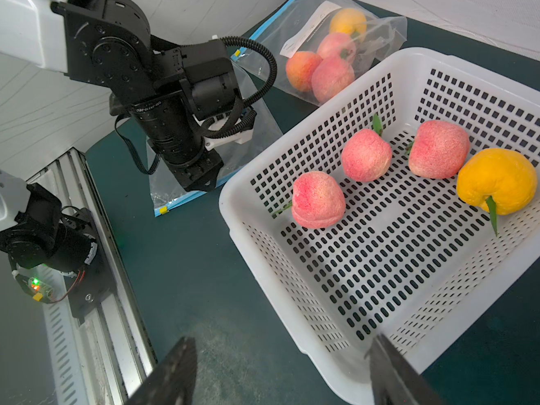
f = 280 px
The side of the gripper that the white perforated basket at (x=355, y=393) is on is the right.
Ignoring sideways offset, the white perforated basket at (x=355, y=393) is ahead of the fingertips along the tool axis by 7 centimeters.
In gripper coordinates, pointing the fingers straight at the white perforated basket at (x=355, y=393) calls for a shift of 6 centimeters right and 14 centimeters down.
